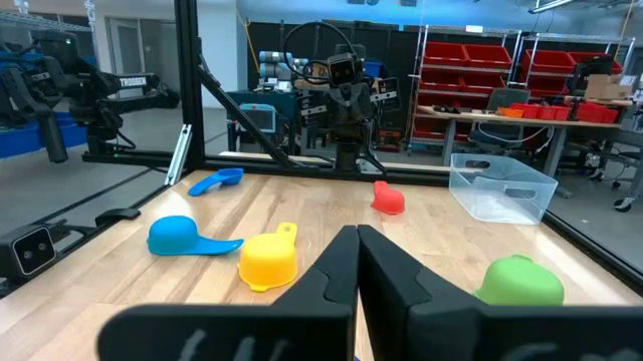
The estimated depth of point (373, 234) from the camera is 9.7 centimetres.
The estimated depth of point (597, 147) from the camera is 322.0 centimetres.
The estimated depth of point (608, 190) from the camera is 325.5 centimetres.
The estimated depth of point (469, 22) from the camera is 414.9 centimetres.
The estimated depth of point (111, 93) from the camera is 73.4 centimetres.
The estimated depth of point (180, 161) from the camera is 68.7 centimetres.
